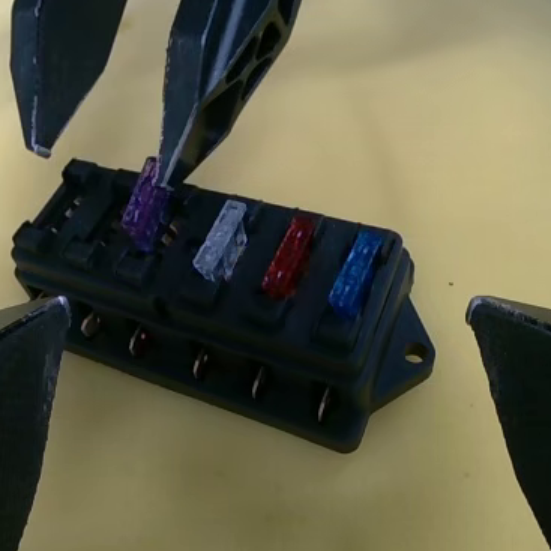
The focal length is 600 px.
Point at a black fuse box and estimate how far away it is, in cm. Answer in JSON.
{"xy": [284, 364], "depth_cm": 12.9}
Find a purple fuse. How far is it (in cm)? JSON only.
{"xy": [144, 210], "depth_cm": 14.0}
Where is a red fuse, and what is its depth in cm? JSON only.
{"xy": [289, 263], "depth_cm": 13.2}
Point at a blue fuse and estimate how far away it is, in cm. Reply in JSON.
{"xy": [349, 296], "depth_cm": 12.4}
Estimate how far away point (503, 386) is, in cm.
9.3
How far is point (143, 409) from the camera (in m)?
0.152
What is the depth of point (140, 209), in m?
0.140
